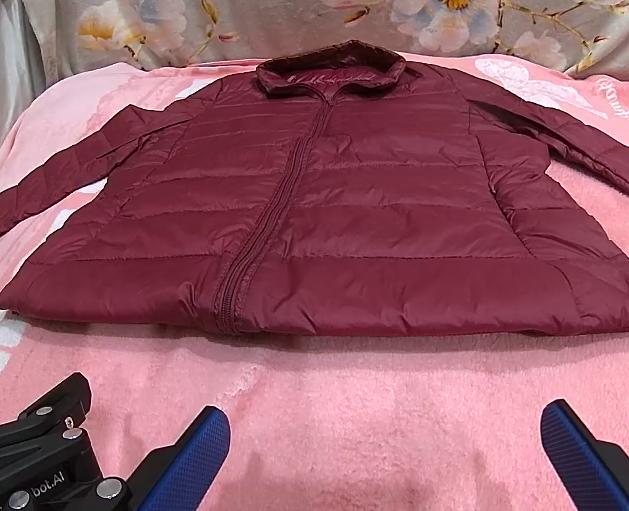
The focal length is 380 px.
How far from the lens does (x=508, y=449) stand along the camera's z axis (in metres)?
0.145

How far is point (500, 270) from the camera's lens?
0.201 metres

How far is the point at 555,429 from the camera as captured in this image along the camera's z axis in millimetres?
85

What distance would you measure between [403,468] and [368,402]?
1.53 inches

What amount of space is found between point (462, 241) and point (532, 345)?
0.082 meters

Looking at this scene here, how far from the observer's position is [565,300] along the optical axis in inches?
6.98

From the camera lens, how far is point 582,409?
0.493 feet

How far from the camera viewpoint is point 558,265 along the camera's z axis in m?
0.199

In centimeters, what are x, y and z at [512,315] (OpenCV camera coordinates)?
(10.3, 3.0, 17.8)

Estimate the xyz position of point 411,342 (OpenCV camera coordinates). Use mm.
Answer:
(54, 49, 203)

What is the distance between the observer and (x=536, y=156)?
32.5cm

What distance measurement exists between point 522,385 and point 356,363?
0.300 ft

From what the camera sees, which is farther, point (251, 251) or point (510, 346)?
point (251, 251)

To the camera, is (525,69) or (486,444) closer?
(486,444)

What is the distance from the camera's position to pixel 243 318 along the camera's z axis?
0.197 metres

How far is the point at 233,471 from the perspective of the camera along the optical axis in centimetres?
15.7

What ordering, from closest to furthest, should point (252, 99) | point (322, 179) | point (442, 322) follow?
point (442, 322) → point (322, 179) → point (252, 99)

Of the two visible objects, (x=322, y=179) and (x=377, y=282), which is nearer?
(x=377, y=282)

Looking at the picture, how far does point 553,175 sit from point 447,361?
0.883 feet

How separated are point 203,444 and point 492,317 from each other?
0.153 metres

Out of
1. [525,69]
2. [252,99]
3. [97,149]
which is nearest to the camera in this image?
[97,149]

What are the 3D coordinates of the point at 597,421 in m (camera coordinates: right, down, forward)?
(0.145, 0.085, 0.143)

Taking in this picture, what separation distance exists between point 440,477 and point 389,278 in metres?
0.109
